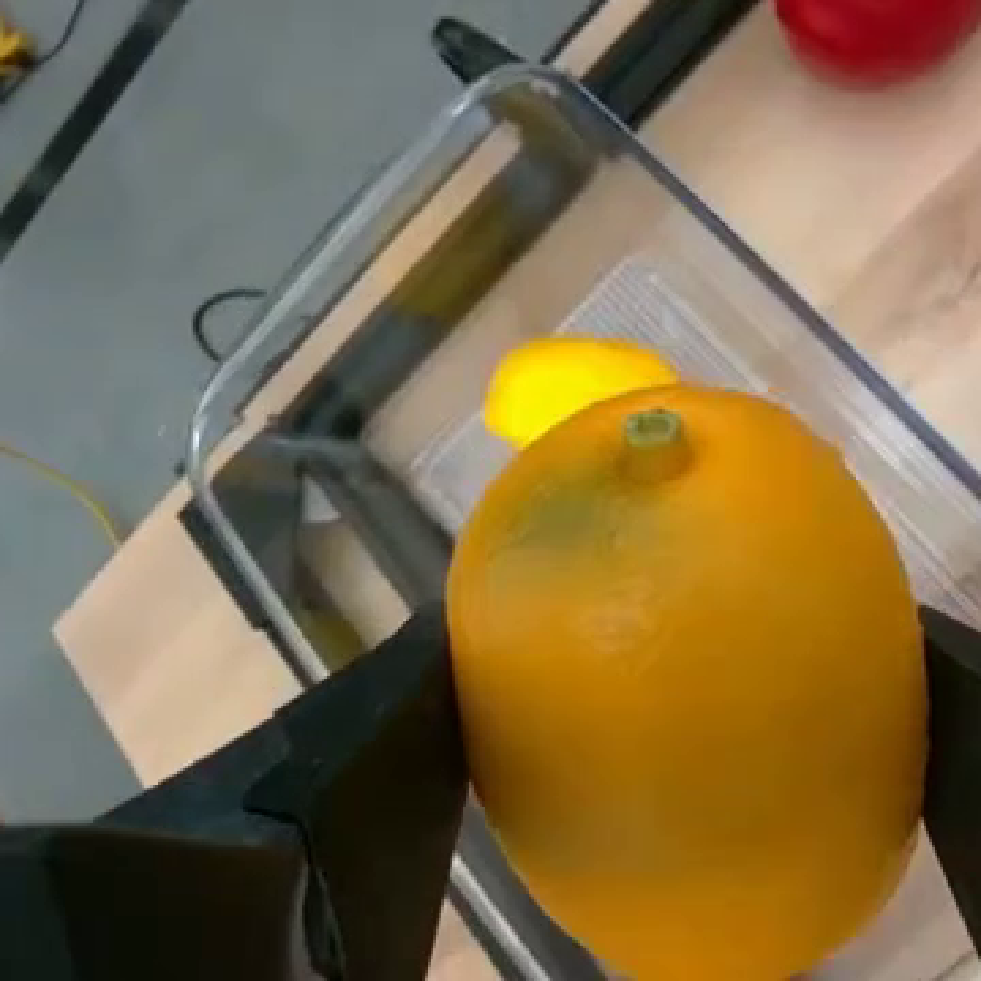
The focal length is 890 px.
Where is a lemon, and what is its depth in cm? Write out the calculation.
Pixel: (559, 371)
Edges: (483, 411), (639, 346)
Size in the image = sqrt((639 - 483)^2 + (411 - 346)^2) = 169 px
Actual size ≈ 5.5 cm
Distance = focal length * actual size / size in the image = 890 * 5.5 / 169 = 29.0 cm
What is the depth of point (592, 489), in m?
0.086
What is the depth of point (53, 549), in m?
1.582
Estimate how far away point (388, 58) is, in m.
1.371
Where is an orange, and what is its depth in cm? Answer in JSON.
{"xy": [688, 628], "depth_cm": 7.9}
